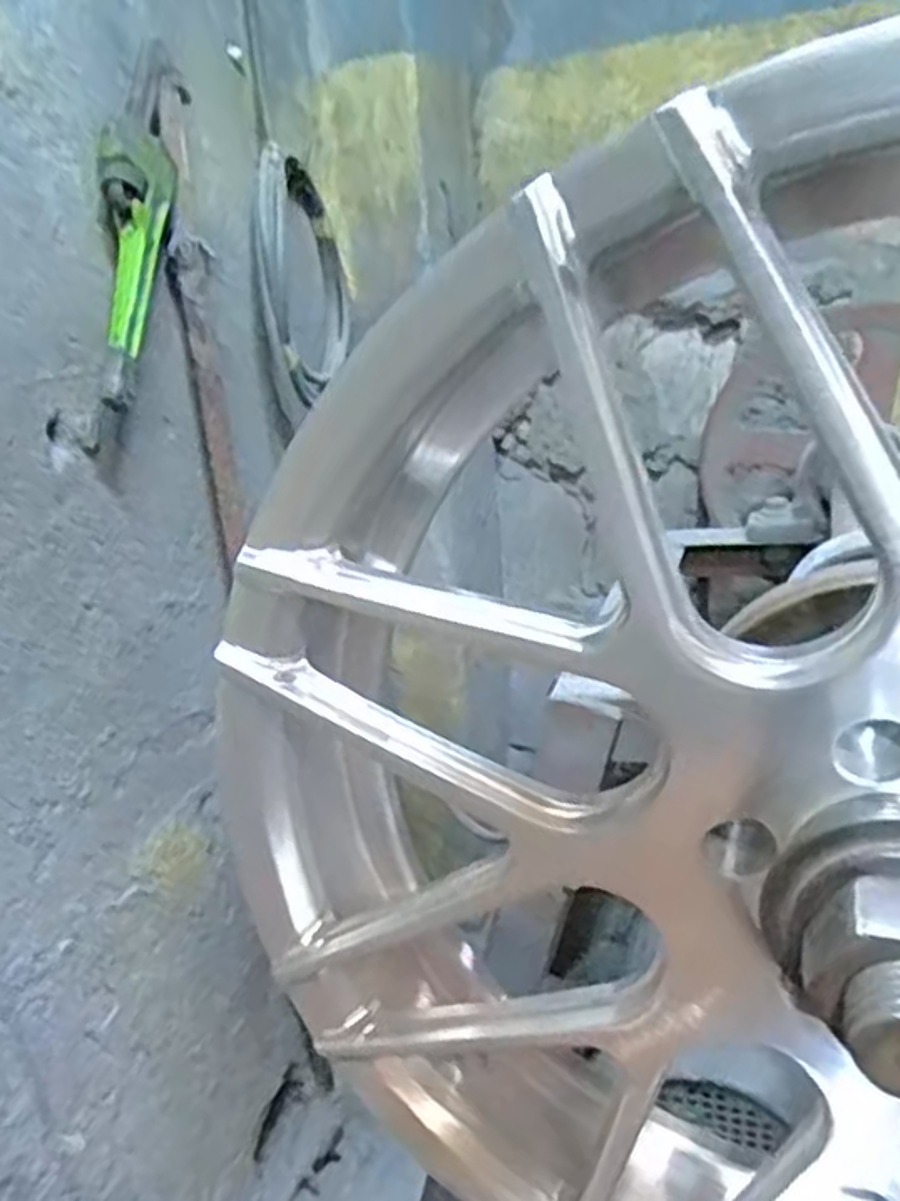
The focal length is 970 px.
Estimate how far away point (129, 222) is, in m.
0.704
